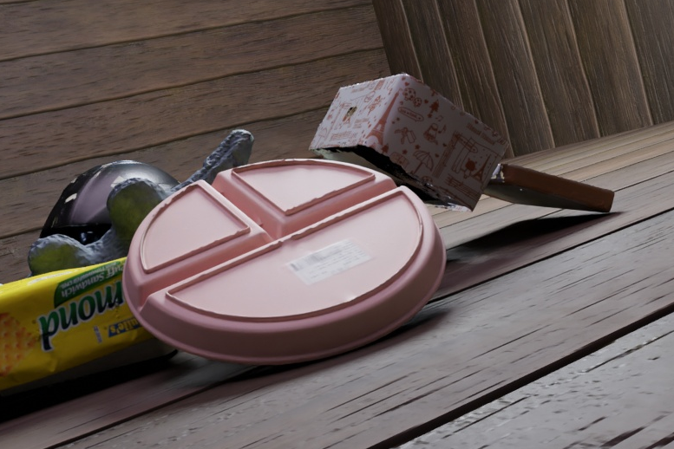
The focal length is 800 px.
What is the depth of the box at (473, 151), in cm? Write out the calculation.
Edges: (338, 94), (609, 211)
True size ≈ 30.2 cm
Size in pixels = √((609 − 338)² + (211 − 94)²) = 295 px
Depth = focal length × true size / size in pixels = 800 × 30.2 / 295 = 81.9 cm
